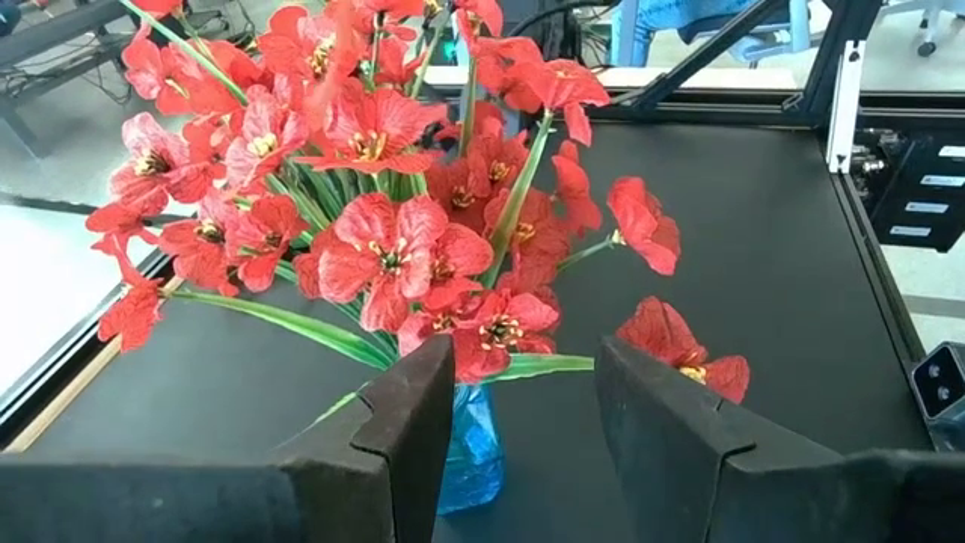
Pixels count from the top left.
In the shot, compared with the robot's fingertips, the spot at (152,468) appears lower.
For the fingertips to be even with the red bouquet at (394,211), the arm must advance 2.1 cm.
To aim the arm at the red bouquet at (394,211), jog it 3.3 cm left and 2.9 cm up.
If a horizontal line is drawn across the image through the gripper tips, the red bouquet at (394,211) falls above it.
